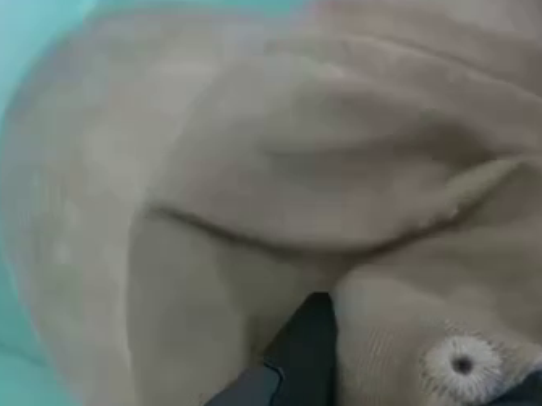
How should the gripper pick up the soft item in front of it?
Pinch a raised fold gently.
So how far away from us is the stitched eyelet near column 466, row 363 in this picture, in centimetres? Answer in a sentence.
That's 7.0 cm.
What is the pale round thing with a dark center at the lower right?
It is a stitched eyelet in the fabric.
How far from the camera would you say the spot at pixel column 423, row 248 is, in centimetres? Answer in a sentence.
I'd say 12.3 cm.
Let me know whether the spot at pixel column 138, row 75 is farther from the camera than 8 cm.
Yes
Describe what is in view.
A rumpled beige fabric item, which may be a cap, fills most of the view, with a pale stitched ring around a small hole at the lower right. A teal surface shows along the left and top edges. Dark gripper tips reach in from the bottom, and the picture is somewhat blurry.
